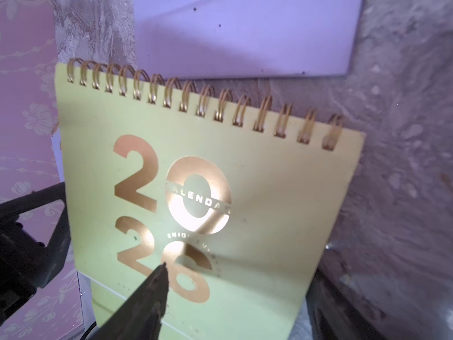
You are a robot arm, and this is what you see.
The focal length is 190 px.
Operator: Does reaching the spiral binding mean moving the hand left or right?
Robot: right
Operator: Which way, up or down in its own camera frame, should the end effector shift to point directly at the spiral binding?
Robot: up
